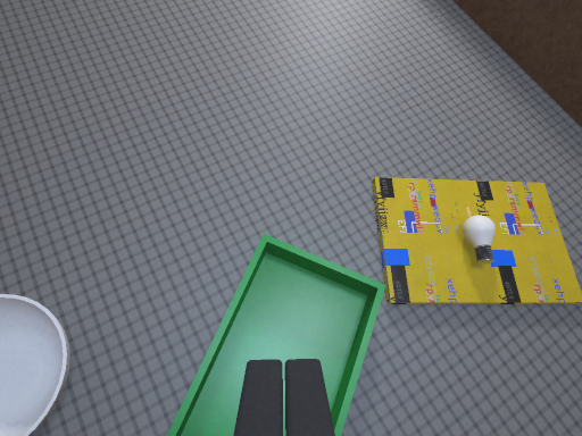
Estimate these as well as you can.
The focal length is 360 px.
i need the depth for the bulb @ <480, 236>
Close to 39.1 centimeters.
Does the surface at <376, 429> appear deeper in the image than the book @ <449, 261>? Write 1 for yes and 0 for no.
0
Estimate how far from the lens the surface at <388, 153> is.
It's about 47.1 centimeters away.
